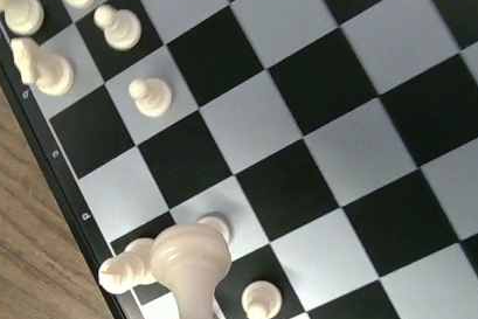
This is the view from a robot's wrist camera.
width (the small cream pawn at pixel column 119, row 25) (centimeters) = 1.5
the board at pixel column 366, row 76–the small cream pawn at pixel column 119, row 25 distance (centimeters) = 10.2
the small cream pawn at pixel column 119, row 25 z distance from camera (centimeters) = 19.0
